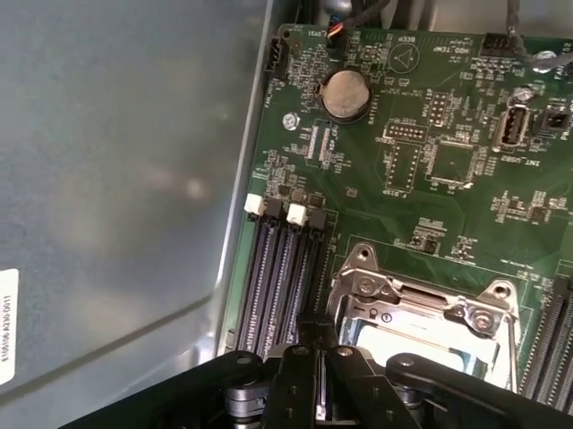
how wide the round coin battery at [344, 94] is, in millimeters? Approximately 21 mm.
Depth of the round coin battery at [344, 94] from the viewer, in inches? The depth is 5.9 in.
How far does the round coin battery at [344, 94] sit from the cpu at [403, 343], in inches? ~4.2 in
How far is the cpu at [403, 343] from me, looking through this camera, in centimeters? Close to 14.6 cm.
